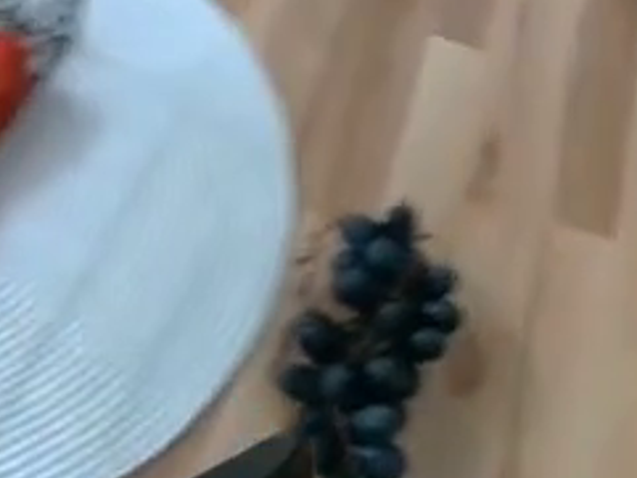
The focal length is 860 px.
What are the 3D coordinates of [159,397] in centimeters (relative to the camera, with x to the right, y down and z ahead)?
(-6.9, 7.2, 40.1)

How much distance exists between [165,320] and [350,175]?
12.5 cm

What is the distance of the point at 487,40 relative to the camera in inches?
20.83

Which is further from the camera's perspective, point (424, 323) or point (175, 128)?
point (175, 128)

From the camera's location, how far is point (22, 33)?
0.489 m

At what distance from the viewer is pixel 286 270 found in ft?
1.439

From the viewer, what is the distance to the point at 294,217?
453mm

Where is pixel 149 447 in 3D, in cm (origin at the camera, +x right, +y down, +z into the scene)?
(-7.2, 9.2, 38.9)

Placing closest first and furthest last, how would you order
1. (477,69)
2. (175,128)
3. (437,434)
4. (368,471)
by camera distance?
1. (368,471)
2. (437,434)
3. (175,128)
4. (477,69)

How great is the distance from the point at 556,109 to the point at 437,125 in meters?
0.077

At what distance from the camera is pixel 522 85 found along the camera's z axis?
1.690ft

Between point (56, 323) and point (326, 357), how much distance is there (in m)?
0.123

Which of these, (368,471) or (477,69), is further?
(477,69)

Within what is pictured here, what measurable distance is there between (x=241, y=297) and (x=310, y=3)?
19.3 centimetres

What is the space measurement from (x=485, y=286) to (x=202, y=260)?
143 mm

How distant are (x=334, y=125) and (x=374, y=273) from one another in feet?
0.371

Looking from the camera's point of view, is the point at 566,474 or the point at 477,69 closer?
the point at 566,474

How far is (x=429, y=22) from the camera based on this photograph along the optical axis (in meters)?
0.530

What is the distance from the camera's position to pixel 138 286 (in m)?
0.426

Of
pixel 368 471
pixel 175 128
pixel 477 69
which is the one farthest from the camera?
pixel 477 69

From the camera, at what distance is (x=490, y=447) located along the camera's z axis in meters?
0.403

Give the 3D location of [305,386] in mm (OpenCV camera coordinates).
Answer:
(-5, 66, 382)

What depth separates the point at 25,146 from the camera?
0.456m
